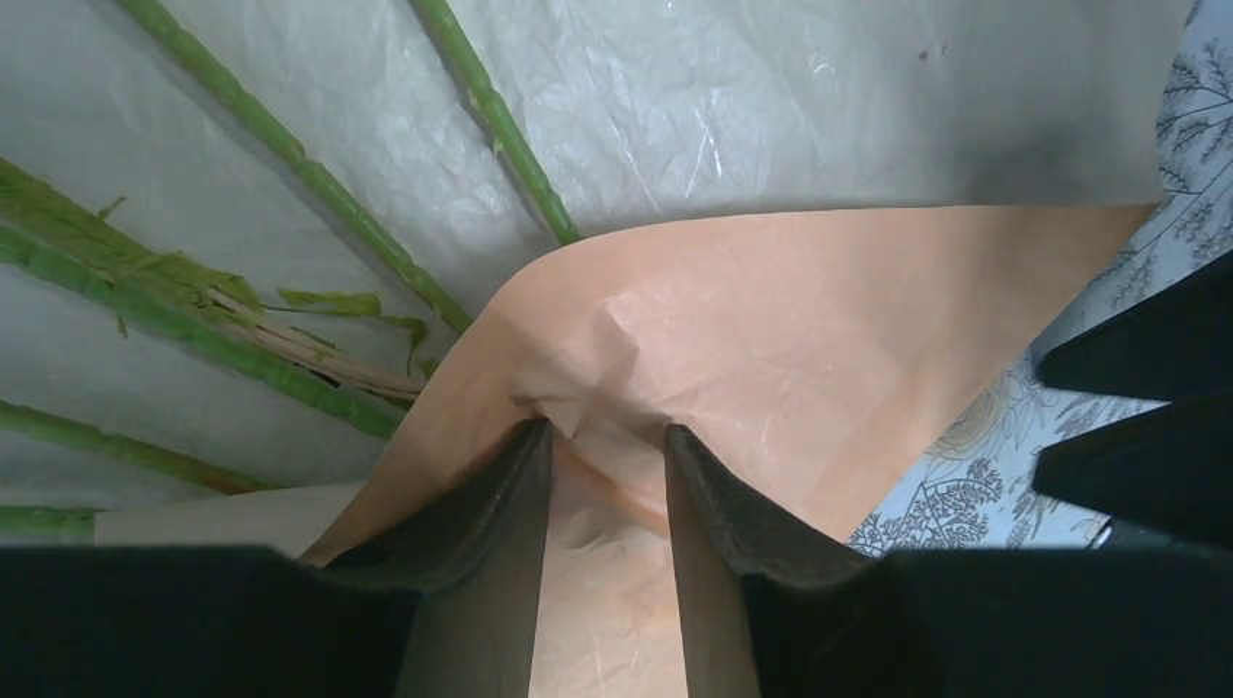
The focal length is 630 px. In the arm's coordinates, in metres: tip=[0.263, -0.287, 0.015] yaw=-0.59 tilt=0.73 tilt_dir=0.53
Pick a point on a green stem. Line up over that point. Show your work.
Green stem: at (310, 170)
Spot straight below the gripper: (607, 431)
Error right in the picture ~ -0.060 m
Error up in the picture ~ 0.059 m
Picture right, in the arm's axes = (cos(yaw), sin(yaw)) = (cos(-0.59), sin(-0.59)) = (0.831, -0.556)
Picture up, in the arm's axes = (-sin(yaw), cos(yaw)) = (0.556, 0.831)
Move = error right * picture right + error up * picture up = -0.060 * (0.831, -0.556) + 0.059 * (0.556, 0.831) = (-0.017, 0.082) m
New position = tip + move = (0.263, -0.287) + (-0.017, 0.082) = (0.246, -0.205) m
Length of the move = sqrt((-0.017)**2 + 0.082**2) = 0.084 m
Lined up before moving (within 0.02 m)? 0.084 >= 0.02, so no
